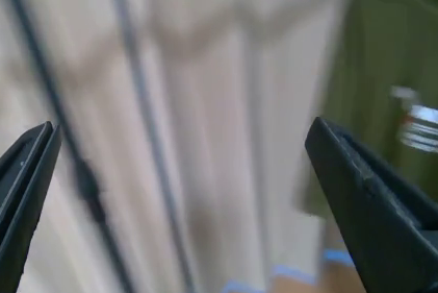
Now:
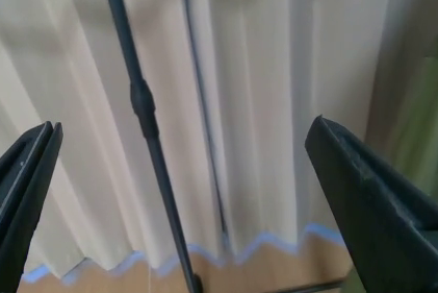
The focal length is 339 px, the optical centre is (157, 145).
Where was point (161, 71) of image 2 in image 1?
[110, 129]
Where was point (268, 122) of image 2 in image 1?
[227, 174]
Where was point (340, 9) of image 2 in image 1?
[290, 62]
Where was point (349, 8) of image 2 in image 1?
[298, 60]
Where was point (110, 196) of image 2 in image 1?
[63, 261]
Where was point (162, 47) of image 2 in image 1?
[110, 105]
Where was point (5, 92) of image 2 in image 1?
out of view
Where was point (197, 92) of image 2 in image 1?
[150, 150]
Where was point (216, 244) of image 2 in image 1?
out of view
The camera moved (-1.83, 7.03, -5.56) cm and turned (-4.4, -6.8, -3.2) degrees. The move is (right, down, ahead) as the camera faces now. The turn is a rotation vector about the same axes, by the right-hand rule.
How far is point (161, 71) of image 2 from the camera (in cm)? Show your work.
Match in image 1: (110, 129)
Lens distortion: small
Without the rotation = (110, 129) rotated by (4.4, 6.8, 3.2) degrees = (152, 102)
Shift in y = 102 - 71 = 31 px
Pixels from centre = 102 - 145 = -43 px
Depth = (focal length * move down - pixels from centre * move ahead) / shift = (339 * 7.03 - (-43) * (-5.56)) / 31 = (2383.17 - 239.08) / 31 = 2144.09 / 31 = 69.2 cm
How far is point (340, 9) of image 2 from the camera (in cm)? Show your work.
Match in image 1: (290, 62)
Lens distortion: small
Without the rotation = (290, 62) rotated by (4.4, 6.8, 3.2) degrees = (348, 37)
Shift in y = 37 - 9 = 28 px
Pixels from centre = 37 - 145 = -108 px
Depth = (focal length * move down - pixels from centre * move ahead) / shift = (339 * 7.03 - (-108) * (-5.56)) / 28 = (2383.17 - 600.48) / 28 = 1782.69 / 28 = 63.7 cm
